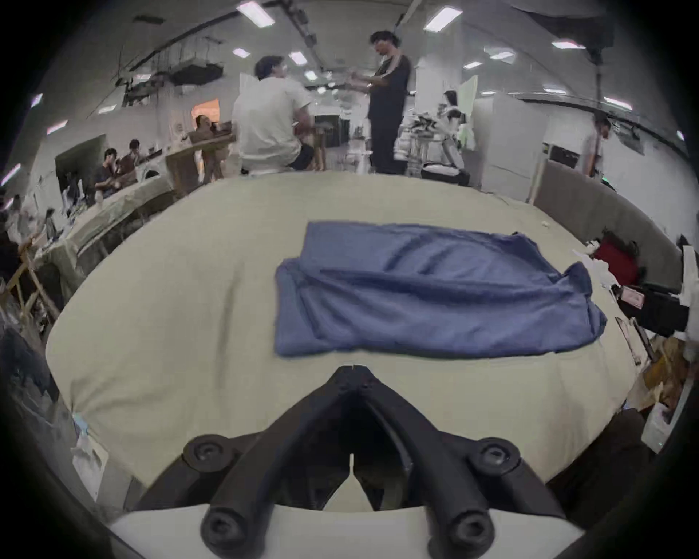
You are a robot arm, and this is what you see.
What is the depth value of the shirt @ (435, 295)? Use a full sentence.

The shirt @ (435, 295) sits 11 inches from the camera.

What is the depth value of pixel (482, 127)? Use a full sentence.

Pixel (482, 127) sits 87 inches from the camera.

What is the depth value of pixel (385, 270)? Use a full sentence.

Pixel (385, 270) sits 12 inches from the camera.

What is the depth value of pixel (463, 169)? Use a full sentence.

Pixel (463, 169) sits 98 inches from the camera.

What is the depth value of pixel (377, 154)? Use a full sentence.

Pixel (377, 154) sits 60 inches from the camera.

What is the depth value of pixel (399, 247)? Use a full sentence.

Pixel (399, 247) sits 14 inches from the camera.

